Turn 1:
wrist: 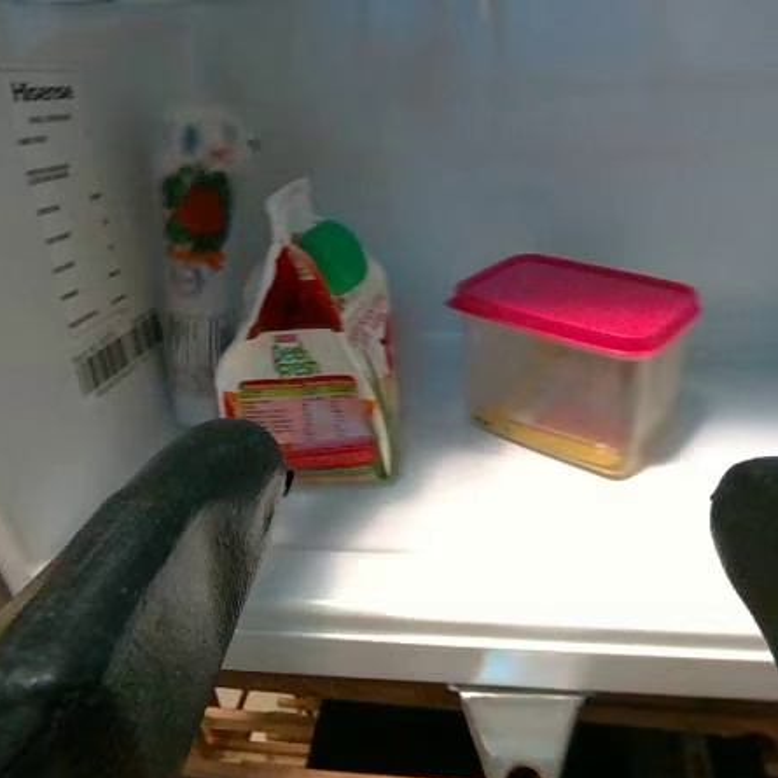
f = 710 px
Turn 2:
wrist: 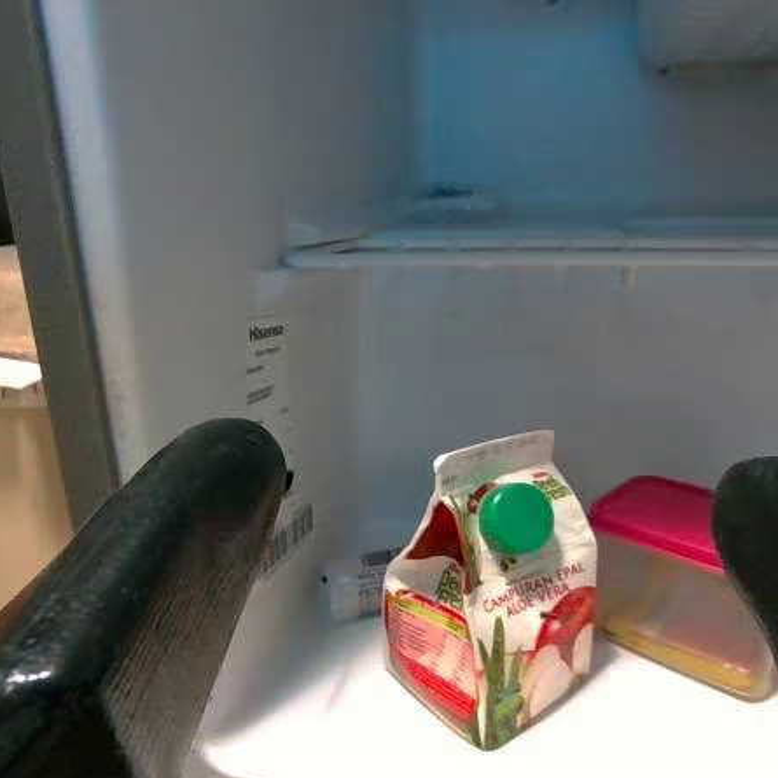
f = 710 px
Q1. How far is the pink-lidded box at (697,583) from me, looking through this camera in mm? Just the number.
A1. 298

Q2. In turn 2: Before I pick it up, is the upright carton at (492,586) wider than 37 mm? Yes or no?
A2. yes

